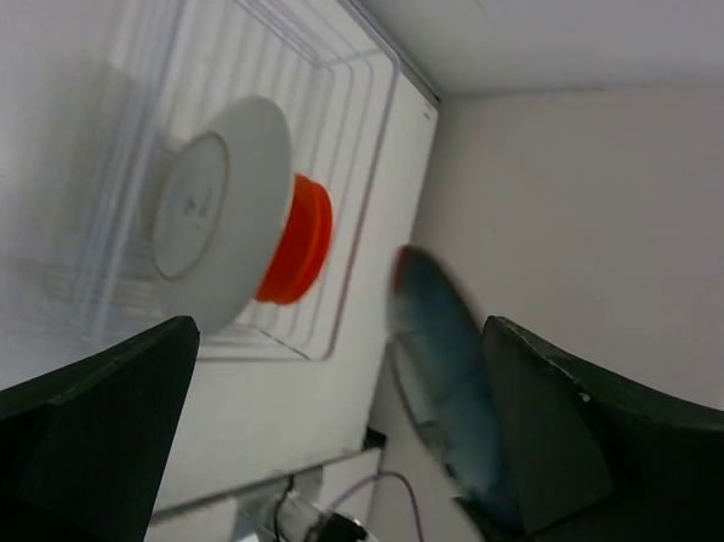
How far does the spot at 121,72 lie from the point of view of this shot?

About 432mm

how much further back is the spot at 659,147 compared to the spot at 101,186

About 353mm

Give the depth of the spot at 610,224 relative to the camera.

About 813mm

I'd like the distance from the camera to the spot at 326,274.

About 743mm

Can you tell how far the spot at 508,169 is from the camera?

About 929mm

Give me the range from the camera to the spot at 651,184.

About 785mm

